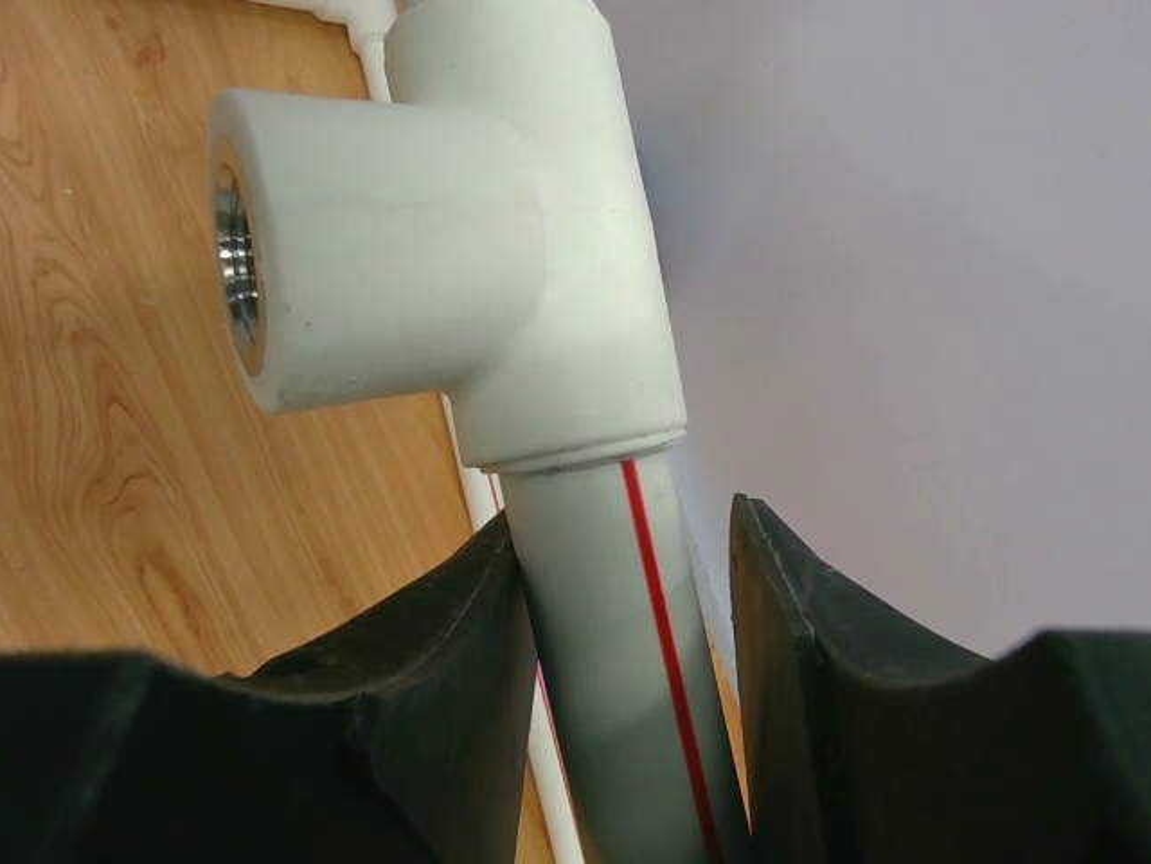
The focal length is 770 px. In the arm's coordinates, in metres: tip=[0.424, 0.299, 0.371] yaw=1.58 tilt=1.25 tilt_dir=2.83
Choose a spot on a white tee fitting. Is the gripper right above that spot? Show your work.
White tee fitting: at (439, 265)
Going straight down, the gripper lands at: (176, 583)
Gap right in the picture ≈ -0.058 m (measured parallel to the ground, though from here the point appears right of the landing spot)
Gap up in the picture ≈ 0.021 m
Picture right, in the arm's axes = (cos(yaw), sin(yaw)) = (cos(1.58), sin(1.58)) = (-0.009, 1.000)
Picture up, in the arm's axes = (-sin(yaw), cos(yaw)) = (-1.000, -0.009)
Move = gap right × picture right + gap up × picture up = -0.058 × (-0.009, 1.000) + 0.021 × (-1.000, -0.009) = (-0.020, -0.058) m
Target = tip + move = (0.424, 0.299) + (-0.020, -0.058) = (0.404, 0.241) m
Distance to move = √((-0.020)² + (-0.058)²) = 0.061 m
Lined up (within 0.02 m)? 0.061 ≥ 0.02, so no
